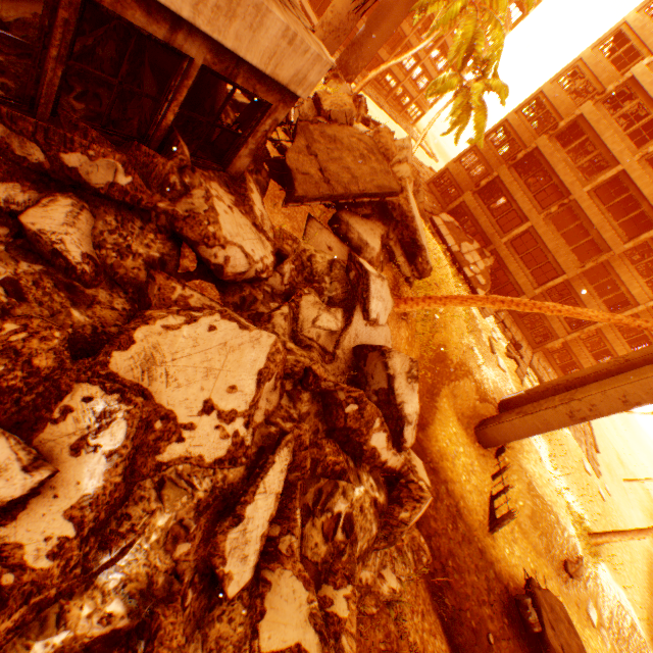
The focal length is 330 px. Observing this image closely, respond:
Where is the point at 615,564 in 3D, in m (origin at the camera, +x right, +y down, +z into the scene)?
(17.34, 14.29, 19.58)

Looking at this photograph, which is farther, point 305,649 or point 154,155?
point 154,155

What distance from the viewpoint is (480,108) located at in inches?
798

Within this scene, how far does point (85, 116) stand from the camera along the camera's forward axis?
4.52m

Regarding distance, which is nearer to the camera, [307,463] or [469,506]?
[307,463]

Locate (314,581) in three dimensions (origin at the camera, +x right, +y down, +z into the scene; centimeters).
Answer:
(-14, 301, 386)

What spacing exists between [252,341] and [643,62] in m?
32.2

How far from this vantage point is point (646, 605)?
20016 mm

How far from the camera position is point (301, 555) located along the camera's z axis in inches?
156

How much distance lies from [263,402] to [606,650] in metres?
23.1

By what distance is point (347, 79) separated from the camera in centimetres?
2183

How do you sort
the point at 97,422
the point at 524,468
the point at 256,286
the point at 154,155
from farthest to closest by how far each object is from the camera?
the point at 524,468
the point at 256,286
the point at 154,155
the point at 97,422

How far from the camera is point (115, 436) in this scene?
3174 millimetres

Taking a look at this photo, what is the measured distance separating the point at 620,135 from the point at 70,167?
31531 mm

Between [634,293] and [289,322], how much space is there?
33.1 meters

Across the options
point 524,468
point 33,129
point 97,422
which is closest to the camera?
point 97,422

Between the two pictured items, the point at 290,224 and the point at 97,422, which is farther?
the point at 290,224

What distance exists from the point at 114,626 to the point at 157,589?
1.21 ft

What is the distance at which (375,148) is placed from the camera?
9789 millimetres

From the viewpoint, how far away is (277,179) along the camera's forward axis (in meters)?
8.66

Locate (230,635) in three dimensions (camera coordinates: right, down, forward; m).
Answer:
(-0.99, 3.17, 3.36)

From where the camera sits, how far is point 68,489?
292 cm

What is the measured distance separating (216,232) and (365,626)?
6.09 m
